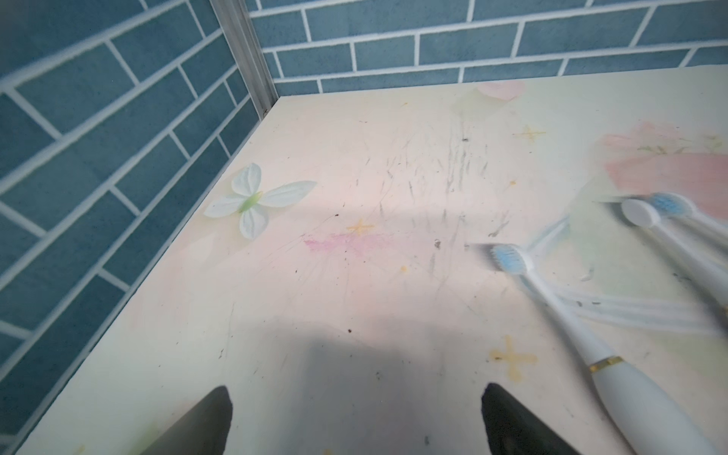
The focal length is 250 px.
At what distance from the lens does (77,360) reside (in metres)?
0.235

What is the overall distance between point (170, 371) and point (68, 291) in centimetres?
14.4

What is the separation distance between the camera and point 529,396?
0.133 metres

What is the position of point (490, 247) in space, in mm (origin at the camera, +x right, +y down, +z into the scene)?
(100, 2, 189)

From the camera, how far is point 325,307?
0.183m

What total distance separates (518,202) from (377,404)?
180mm

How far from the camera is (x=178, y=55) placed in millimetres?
313

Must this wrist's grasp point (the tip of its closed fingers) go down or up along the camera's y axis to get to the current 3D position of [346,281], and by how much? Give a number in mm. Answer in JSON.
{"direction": "up", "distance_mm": 23}

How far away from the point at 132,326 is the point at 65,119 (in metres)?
0.181

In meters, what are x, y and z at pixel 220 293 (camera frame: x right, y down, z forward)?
(-0.110, 0.038, 0.208)

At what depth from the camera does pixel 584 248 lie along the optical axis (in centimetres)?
17.6

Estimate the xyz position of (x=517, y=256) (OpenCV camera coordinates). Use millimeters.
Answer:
(105, 8, 165)

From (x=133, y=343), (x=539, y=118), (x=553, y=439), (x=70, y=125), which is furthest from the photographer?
(x=539, y=118)

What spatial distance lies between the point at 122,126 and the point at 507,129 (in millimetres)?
400

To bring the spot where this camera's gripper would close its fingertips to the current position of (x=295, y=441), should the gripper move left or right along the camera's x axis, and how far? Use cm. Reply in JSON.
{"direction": "left", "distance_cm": 3.3}

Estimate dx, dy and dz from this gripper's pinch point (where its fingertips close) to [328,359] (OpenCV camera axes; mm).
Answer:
(-17, 18, 66)

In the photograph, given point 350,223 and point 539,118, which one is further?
point 539,118

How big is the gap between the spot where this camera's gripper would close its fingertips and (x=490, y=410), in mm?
46

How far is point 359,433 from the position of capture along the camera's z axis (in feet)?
0.449

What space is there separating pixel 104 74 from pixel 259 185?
0.554 feet

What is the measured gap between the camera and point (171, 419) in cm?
15.8

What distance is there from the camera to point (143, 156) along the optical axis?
284 mm

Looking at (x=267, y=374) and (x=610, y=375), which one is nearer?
(x=610, y=375)

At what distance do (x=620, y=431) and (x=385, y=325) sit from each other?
121mm

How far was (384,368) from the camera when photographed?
0.153 meters

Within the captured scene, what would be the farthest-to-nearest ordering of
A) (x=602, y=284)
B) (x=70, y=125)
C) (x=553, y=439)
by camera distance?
1. (x=70, y=125)
2. (x=602, y=284)
3. (x=553, y=439)

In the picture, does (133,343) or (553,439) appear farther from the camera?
(133,343)
